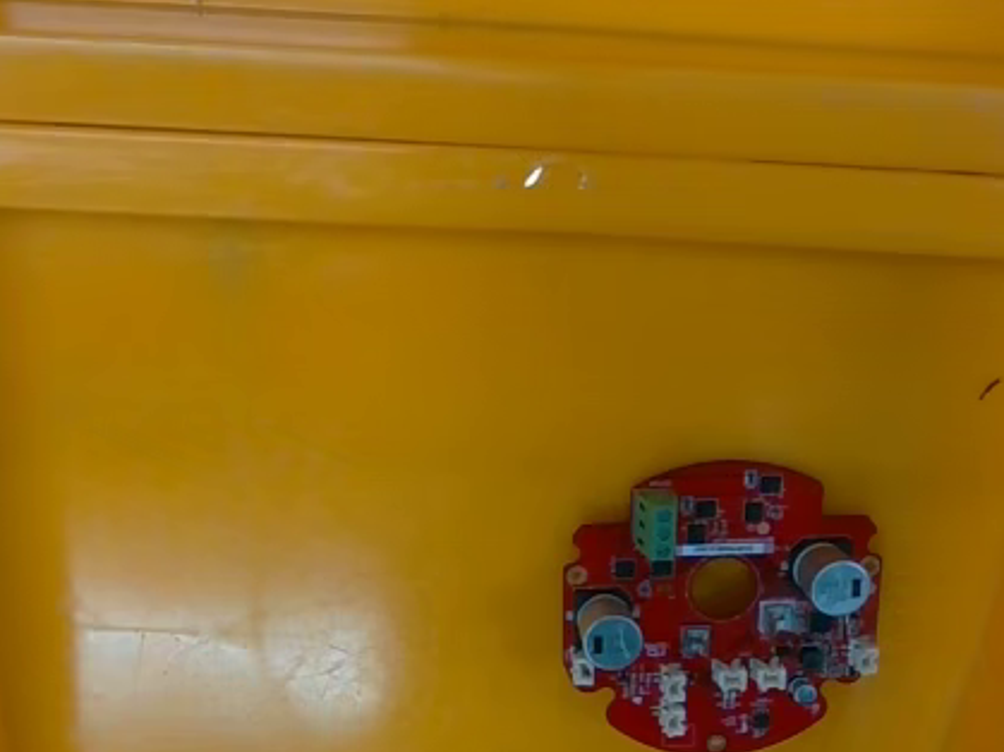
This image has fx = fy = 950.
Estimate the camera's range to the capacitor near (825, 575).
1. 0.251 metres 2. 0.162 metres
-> 1.
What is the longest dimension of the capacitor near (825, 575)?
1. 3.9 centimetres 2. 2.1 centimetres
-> 2.
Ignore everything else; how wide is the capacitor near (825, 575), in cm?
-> 1.5 centimetres
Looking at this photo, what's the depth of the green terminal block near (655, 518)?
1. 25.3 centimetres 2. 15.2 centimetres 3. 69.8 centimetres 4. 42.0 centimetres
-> 1.
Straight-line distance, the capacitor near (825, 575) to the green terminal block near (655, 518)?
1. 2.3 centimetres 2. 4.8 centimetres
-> 2.
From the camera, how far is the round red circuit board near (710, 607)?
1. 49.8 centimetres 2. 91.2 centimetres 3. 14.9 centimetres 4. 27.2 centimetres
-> 4.
